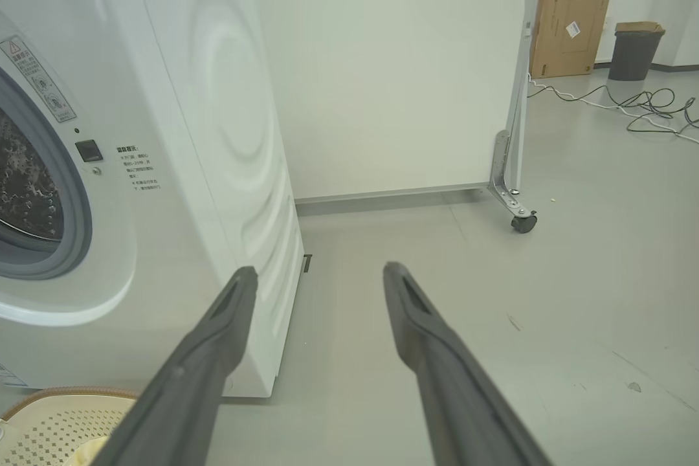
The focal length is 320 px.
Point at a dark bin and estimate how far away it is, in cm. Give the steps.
Position in the image: (640, 34)
Edge pixels: (614, 48), (654, 54)
Size in pixels = √((654 - 614)² + (54 - 48)²) = 40 px
True size ≈ 24.1 cm
Distance from the camera = focal length × true size / size in pixels = 320 × 24.1 / 40 = 192.8 cm
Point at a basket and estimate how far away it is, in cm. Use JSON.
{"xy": [65, 416], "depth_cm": 48.4}
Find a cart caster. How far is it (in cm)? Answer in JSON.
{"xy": [521, 222], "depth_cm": 84.3}
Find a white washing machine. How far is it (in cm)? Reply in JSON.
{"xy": [99, 183], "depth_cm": 34.3}
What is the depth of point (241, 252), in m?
0.446
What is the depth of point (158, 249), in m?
0.365
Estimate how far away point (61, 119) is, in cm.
30.5
